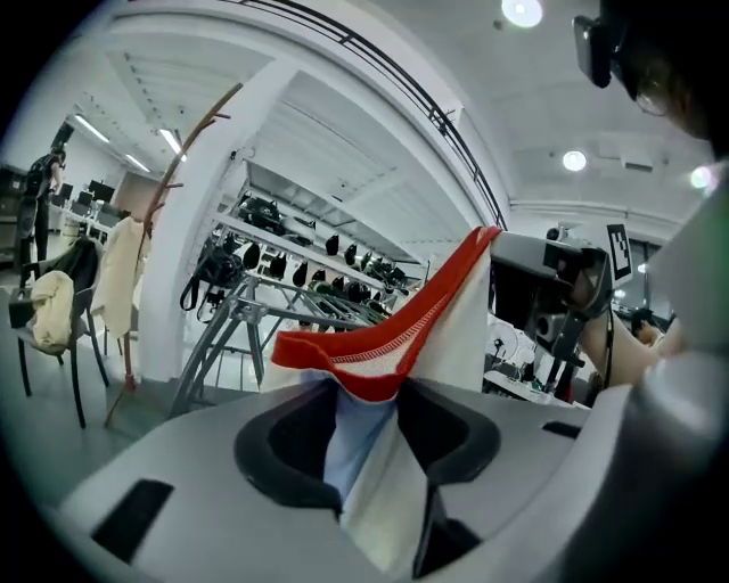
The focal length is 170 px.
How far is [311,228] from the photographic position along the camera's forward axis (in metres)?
1.284

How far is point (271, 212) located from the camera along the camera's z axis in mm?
1056

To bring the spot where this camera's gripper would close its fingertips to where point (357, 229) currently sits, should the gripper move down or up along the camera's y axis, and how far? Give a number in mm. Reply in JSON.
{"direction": "up", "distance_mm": 692}

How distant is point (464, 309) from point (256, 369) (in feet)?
1.728

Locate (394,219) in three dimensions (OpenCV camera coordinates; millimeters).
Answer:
(645, -1516, 3352)

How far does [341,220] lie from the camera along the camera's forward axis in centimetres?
155.4

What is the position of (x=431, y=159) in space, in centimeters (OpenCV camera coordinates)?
(70.2, -137.9, 145.9)

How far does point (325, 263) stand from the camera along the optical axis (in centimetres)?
125.1

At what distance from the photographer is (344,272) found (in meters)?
1.377

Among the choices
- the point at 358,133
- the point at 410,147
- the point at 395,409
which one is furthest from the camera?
the point at 358,133

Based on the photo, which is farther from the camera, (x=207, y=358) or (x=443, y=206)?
(x=443, y=206)

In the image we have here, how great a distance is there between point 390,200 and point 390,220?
71.0cm

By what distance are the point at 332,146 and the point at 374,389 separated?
2.672 metres

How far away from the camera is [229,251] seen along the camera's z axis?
1.338 m

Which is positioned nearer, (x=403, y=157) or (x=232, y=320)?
(x=232, y=320)

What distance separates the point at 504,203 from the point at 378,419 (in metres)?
5.829

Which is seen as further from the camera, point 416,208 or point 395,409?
point 416,208

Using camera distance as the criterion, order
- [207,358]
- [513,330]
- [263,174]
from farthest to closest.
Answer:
[513,330] → [263,174] → [207,358]

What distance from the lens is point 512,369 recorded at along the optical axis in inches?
72.27

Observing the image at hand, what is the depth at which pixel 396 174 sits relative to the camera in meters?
1.917

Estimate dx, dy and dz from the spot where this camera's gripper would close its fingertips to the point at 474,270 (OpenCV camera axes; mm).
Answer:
(74, -70, 5)

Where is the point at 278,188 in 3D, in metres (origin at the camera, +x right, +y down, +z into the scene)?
(-0.700, -0.866, 1.216)

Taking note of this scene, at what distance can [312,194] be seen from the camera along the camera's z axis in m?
1.121

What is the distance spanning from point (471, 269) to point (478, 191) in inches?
105.41

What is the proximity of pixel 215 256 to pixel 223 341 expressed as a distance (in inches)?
29.79

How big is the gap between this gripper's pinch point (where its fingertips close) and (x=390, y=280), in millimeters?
1598

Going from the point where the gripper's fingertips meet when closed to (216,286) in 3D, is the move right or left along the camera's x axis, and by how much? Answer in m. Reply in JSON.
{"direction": "left", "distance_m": 0.909}
